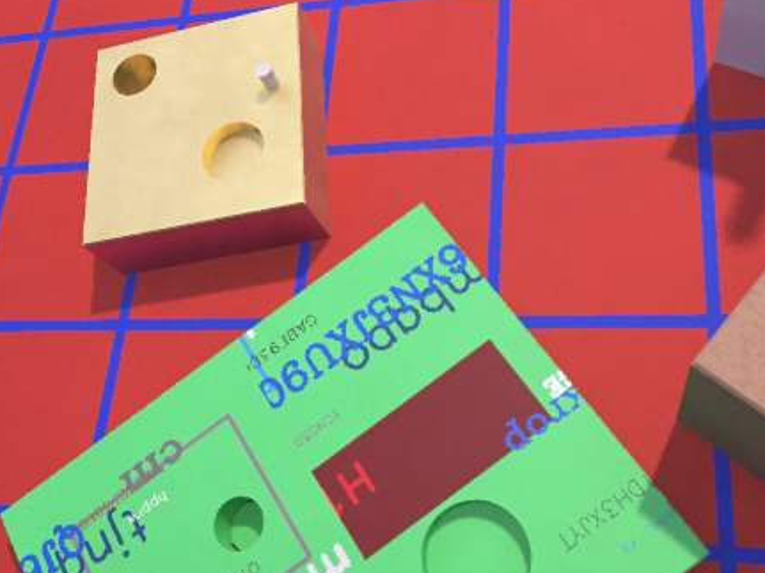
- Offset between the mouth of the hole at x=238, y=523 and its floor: 11 mm
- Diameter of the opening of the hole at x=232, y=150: 20 mm
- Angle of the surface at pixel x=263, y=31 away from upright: 90 deg
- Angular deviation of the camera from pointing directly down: 27 deg
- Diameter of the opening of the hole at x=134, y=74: 16 mm
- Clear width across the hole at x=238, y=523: 14 mm
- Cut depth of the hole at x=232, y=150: 5 mm
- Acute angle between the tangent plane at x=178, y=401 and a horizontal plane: 0 deg
